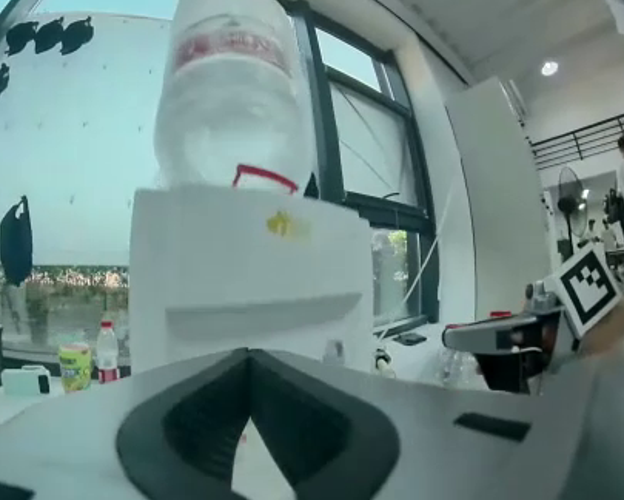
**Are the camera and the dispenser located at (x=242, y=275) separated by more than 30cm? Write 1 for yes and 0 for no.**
0

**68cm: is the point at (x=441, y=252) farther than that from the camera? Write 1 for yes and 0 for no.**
1

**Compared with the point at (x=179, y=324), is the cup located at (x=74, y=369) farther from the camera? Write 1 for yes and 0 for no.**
1

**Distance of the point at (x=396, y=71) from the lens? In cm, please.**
173.4cm

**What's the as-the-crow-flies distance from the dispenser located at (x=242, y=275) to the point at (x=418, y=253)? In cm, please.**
174.4cm

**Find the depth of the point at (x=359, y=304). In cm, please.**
32.2cm

